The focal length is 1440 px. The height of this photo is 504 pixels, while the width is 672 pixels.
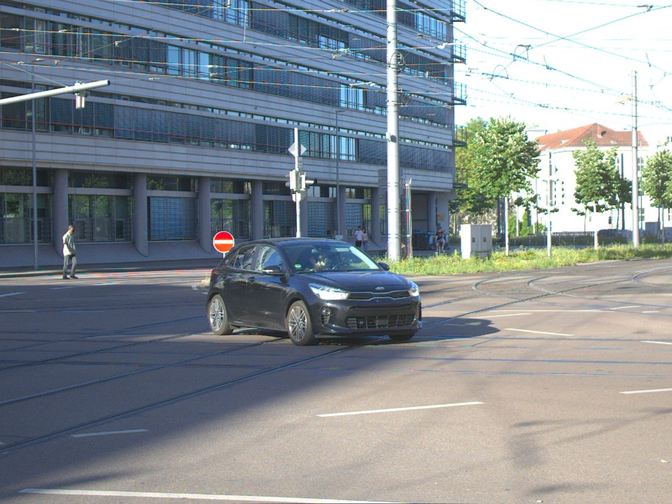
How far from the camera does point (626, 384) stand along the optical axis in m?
13.8

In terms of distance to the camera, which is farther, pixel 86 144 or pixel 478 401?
pixel 86 144

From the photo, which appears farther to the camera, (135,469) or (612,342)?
(612,342)

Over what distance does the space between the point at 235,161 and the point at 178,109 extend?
5972 millimetres

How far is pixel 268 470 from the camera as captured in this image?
9073 mm

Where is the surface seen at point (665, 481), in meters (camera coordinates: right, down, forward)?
(1.97, 1.36, 8.56)

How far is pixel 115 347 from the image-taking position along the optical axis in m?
19.2

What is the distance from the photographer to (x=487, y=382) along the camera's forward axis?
561 inches

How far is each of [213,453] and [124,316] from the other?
54.9 feet

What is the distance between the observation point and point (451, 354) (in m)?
17.4

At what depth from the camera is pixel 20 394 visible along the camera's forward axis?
13.7 meters

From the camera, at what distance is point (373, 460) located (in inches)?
381

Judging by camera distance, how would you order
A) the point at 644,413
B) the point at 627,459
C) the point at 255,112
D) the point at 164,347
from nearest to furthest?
the point at 627,459 < the point at 644,413 < the point at 164,347 < the point at 255,112

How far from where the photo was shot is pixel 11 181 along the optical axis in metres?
60.4

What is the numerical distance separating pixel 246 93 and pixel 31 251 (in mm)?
18553

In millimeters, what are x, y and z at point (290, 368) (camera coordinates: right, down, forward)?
(-503, 1287, 15937)

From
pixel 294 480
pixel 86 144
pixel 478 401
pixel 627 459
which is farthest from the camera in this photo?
pixel 86 144

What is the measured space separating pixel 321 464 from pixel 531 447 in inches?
60.9

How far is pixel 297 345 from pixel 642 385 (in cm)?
619

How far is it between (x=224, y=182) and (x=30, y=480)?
6502 cm

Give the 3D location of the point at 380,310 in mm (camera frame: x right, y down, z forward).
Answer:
(592, 776, 19233)

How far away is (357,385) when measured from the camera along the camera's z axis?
14269mm

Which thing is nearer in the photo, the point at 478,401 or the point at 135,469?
the point at 135,469
